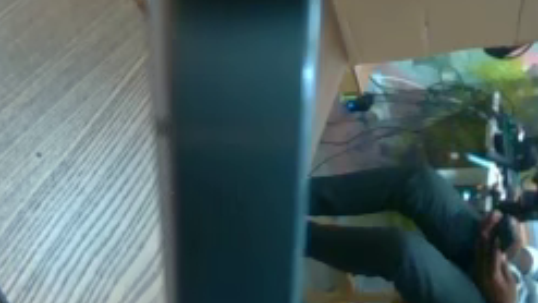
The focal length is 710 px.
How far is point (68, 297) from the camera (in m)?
0.43
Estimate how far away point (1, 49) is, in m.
0.39
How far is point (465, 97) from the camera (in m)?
2.55
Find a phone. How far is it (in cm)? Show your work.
Pixel: (242, 62)
Edge pixels: (157, 110), (312, 117)
Span in pixels = sqrt((312 - 157)^2 + (117 - 110)^2) = 155 px
Real span: about 1.1 cm
Distance = focal length * real span / span in pixels = 710 * 1.1 / 155 = 5.0 cm
